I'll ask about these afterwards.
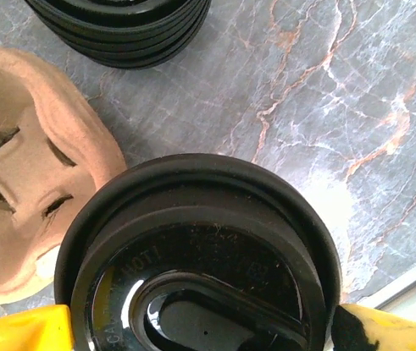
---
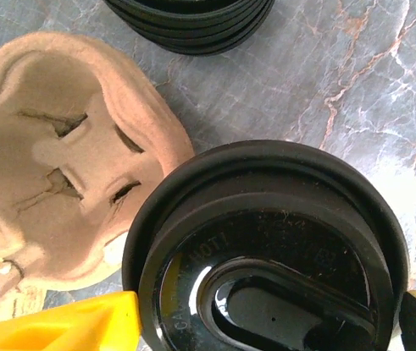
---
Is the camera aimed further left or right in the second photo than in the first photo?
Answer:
left
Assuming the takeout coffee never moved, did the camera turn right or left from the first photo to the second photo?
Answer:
left
